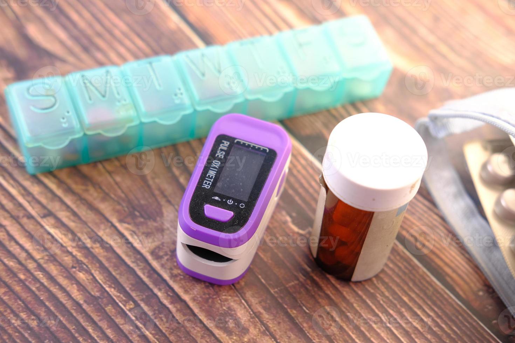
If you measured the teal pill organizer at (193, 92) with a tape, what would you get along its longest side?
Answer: 0.153 meters
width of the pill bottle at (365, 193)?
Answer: 0.031 meters
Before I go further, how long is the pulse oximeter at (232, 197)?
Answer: 0.061 meters
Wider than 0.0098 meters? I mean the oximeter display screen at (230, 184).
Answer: Yes
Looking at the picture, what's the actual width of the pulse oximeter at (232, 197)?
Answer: 0.032 meters
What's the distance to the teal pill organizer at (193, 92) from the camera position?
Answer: 0.369 meters
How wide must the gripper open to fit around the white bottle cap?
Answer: 0.034 meters
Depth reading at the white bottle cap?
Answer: 0.304 meters
